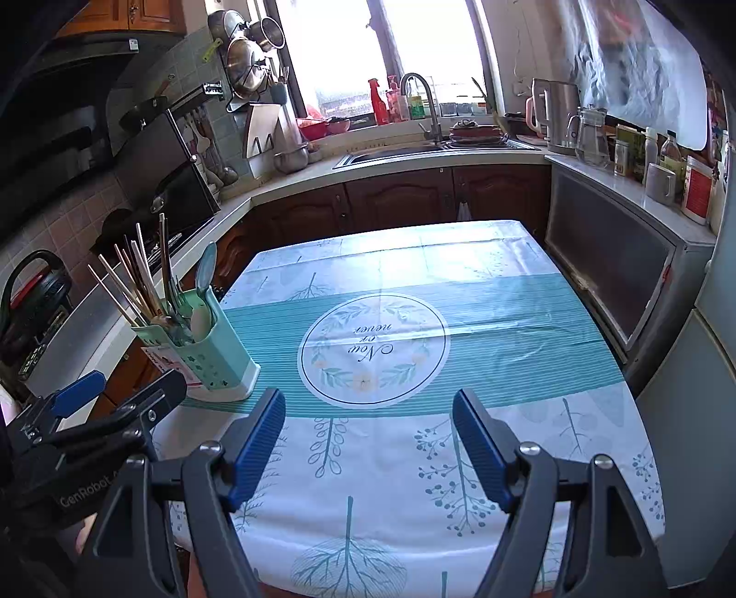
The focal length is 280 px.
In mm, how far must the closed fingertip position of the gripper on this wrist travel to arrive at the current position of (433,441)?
168

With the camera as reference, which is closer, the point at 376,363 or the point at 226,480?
the point at 226,480

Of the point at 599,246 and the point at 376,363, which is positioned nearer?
the point at 376,363

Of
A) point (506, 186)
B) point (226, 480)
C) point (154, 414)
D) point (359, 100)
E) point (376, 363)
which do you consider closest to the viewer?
point (226, 480)

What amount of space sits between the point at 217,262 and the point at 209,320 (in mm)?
551

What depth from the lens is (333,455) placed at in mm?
268

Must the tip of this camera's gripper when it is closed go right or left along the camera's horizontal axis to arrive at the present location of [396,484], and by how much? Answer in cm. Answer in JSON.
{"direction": "right", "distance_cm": 2.5}

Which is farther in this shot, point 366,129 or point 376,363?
point 366,129

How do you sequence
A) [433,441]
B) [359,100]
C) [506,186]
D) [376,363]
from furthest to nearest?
[359,100] → [506,186] → [376,363] → [433,441]

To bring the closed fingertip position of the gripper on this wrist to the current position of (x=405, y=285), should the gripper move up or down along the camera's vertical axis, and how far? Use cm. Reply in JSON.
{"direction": "up", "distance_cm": 8.7}

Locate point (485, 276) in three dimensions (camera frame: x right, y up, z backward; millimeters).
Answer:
(196, 67, -446)

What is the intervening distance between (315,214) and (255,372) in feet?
2.459

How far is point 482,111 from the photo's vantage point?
44.20 inches

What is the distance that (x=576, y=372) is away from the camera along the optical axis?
0.268 meters

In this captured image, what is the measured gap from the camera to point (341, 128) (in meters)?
1.240

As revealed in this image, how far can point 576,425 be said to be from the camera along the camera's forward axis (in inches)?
8.70

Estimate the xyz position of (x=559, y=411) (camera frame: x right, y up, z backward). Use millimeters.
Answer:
(204, -101, -240)

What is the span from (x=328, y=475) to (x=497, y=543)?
17.6 cm

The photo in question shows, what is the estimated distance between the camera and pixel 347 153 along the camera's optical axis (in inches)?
49.40

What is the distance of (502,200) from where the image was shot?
887mm

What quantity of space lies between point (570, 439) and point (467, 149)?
101.0 centimetres

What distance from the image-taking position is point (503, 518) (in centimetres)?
17.9

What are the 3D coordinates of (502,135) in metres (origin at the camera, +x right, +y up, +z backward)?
(0.568, 0.765, -0.922)

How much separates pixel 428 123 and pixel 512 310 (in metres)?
1.222

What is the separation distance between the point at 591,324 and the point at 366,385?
1.088 ft

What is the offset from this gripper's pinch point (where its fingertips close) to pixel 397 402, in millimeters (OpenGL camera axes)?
(30, -59, -173)

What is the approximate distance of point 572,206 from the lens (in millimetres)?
695
